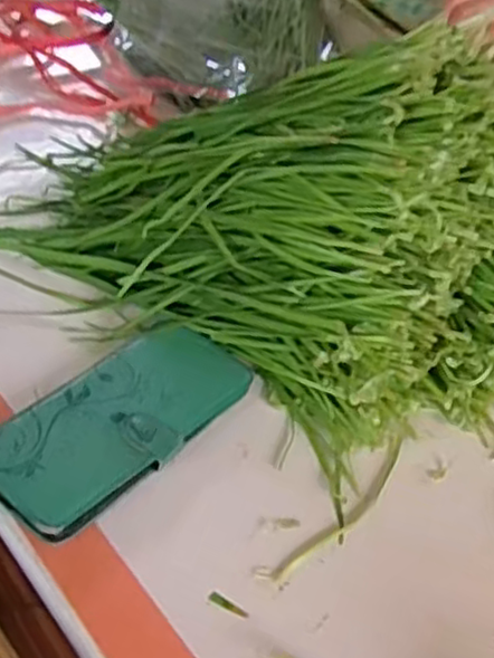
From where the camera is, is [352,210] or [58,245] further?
[58,245]

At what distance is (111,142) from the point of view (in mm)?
667

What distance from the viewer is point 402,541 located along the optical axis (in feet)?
1.357

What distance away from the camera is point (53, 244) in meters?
0.556

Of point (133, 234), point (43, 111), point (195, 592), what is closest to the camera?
point (195, 592)

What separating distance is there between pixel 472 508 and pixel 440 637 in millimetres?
83

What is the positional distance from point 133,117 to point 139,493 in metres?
0.394

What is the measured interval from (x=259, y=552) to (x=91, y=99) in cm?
47.2

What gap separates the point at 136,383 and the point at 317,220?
5.49 inches

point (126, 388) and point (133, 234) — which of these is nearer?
point (126, 388)

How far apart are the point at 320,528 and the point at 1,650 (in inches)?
19.37

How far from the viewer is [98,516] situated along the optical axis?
402 mm

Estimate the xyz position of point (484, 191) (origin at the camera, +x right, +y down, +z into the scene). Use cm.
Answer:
(13.3, -7.6, 44.6)

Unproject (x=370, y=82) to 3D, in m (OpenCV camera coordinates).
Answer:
(0.072, -0.143, 0.470)

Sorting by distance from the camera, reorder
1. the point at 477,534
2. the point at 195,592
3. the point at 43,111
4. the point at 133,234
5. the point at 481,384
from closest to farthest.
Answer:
the point at 195,592
the point at 477,534
the point at 481,384
the point at 133,234
the point at 43,111

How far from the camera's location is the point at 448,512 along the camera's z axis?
16.95 inches

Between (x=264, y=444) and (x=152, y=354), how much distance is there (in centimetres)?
8.8

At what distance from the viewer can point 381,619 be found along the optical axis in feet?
1.248

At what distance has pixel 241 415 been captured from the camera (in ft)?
1.523

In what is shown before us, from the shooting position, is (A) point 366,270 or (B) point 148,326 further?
(B) point 148,326

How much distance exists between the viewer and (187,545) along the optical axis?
0.400m

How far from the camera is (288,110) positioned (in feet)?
1.629

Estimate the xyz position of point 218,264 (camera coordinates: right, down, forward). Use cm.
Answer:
(-1.8, -4.0, 49.6)
